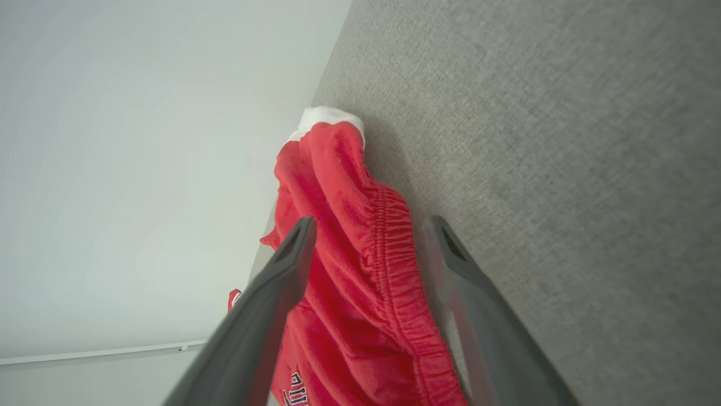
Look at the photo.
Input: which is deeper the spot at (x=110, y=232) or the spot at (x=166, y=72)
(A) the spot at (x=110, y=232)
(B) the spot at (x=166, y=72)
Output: A
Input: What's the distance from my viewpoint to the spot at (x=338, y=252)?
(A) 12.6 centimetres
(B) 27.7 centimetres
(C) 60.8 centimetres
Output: A
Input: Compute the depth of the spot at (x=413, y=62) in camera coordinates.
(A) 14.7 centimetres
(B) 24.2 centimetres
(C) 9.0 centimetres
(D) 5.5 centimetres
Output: A
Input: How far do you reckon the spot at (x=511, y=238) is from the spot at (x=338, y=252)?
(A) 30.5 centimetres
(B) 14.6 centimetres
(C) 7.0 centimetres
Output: C
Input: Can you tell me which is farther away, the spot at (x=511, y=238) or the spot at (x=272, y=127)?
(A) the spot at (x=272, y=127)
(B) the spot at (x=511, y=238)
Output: A
